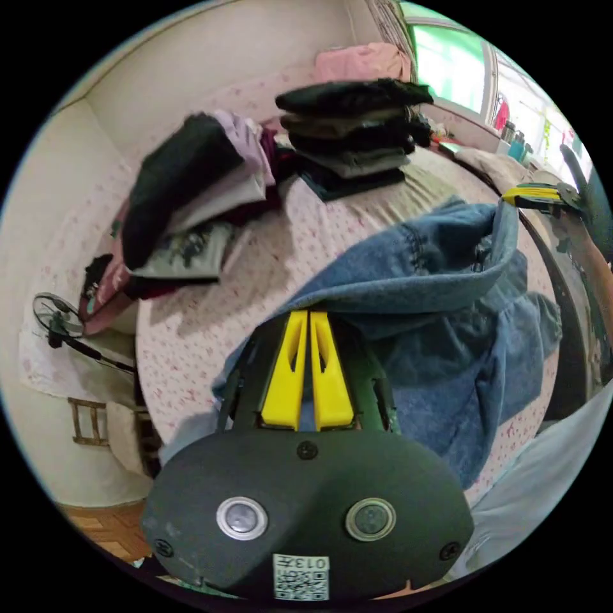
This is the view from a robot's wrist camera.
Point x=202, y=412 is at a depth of 26.8 cm.
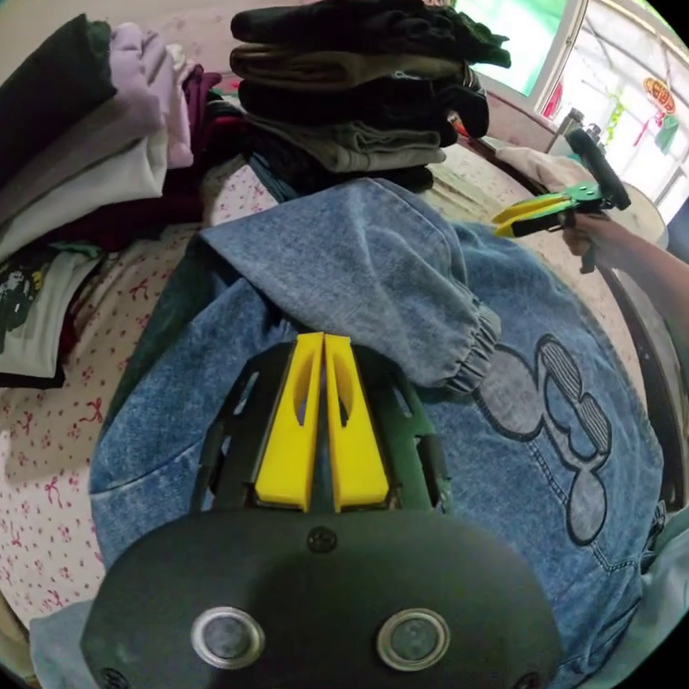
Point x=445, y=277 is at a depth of 21.0 cm.
